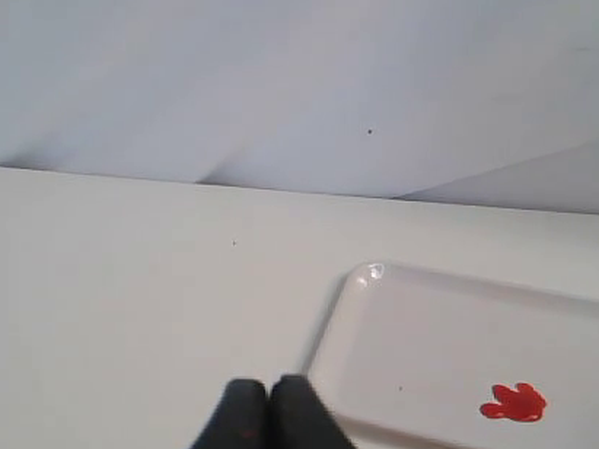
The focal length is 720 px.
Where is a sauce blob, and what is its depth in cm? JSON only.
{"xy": [512, 403], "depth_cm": 42.1}
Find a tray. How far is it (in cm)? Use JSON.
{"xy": [413, 343], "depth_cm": 47.0}
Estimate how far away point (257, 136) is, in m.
0.631
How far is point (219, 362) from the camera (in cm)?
44.8
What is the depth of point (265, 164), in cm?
64.5
